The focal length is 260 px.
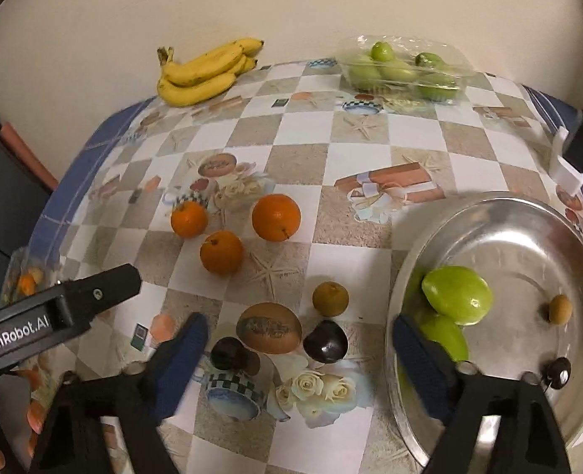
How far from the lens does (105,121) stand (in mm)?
569

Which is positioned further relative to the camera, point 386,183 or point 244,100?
point 244,100

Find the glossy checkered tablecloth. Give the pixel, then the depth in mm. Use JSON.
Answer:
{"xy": [341, 126], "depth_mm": 276}

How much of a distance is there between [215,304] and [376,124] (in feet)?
0.843

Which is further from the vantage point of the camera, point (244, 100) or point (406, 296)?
point (244, 100)

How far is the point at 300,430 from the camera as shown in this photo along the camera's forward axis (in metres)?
0.144

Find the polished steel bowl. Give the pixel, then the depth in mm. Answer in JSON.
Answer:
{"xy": [508, 218], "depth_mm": 162}

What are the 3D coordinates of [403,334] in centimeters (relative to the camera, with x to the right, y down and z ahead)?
(4.7, 4.0, 9.4)

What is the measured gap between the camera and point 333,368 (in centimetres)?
16.2

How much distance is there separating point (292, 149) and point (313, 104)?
9.2cm

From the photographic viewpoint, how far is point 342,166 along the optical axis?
0.247 metres

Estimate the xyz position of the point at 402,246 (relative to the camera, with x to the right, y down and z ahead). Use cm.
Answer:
(9.0, 0.7, 19.4)

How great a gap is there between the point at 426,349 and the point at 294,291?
12.9cm

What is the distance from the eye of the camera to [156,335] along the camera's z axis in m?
0.203

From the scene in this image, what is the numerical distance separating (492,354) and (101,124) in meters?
0.952

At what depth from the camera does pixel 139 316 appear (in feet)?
0.714

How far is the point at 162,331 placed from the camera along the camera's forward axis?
0.670 ft

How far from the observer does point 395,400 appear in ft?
0.381

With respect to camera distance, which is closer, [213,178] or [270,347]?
[270,347]
